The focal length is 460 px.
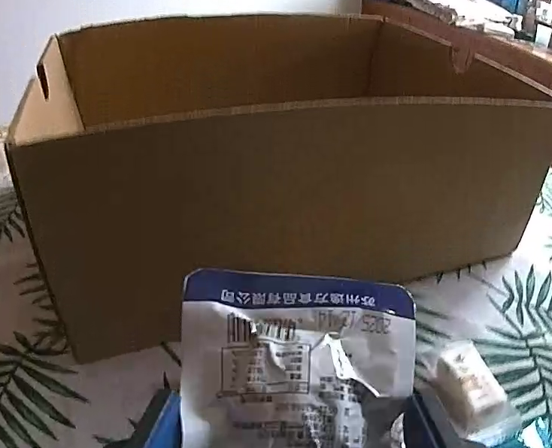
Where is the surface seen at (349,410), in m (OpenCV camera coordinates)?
(0.018, 0.045, 0.105)

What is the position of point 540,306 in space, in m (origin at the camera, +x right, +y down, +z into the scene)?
(0.178, 0.051, 0.271)

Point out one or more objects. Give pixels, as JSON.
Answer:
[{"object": "blue band", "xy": [300, 291]}]

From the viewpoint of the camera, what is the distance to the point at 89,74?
353 millimetres

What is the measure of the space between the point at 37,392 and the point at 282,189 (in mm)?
157

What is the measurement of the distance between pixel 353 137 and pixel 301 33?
249mm

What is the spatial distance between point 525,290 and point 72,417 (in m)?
0.29

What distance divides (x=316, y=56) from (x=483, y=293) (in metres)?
0.27

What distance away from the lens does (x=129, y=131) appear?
16.0 centimetres

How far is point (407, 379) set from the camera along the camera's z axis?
0.11 metres

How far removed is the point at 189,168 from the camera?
0.18 meters

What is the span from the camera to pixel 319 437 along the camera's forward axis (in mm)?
99

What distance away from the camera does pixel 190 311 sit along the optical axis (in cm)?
12.7

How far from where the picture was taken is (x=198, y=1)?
1876 millimetres

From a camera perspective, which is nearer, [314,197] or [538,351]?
[314,197]

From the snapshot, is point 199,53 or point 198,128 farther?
point 199,53

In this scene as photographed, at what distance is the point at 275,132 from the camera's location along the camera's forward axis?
0.599 feet

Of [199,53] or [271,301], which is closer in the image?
[271,301]
